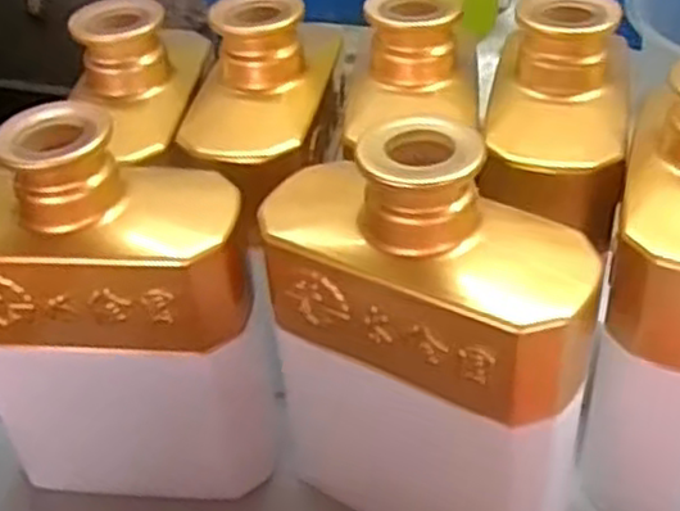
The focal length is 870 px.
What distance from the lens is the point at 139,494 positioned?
0.368m

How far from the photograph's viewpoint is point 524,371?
262 mm

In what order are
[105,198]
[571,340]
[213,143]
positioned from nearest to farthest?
[571,340] < [105,198] < [213,143]

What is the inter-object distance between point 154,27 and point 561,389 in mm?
210

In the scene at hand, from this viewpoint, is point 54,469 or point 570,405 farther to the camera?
point 54,469

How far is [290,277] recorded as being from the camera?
289mm

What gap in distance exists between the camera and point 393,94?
0.348 meters

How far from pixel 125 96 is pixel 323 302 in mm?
136

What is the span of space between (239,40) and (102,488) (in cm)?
19.2

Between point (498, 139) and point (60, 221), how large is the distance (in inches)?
6.17

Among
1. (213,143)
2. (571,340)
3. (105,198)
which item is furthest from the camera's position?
(213,143)

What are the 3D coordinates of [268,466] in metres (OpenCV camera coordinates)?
(-0.030, 0.089, 0.369)

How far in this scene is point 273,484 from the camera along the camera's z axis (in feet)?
1.218

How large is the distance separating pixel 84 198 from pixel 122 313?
4.1 centimetres

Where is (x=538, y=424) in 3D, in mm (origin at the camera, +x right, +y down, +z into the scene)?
(63, 53, 279)

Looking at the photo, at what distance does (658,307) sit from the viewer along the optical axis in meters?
0.282

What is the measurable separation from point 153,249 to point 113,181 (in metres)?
0.029

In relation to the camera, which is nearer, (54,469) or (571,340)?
(571,340)

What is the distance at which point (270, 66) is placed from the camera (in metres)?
0.351

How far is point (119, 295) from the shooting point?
293mm

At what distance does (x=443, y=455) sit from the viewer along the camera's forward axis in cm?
30.5

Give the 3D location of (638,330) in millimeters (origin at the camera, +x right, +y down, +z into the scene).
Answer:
(98, 25, 291)

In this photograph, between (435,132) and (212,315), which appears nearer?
(435,132)
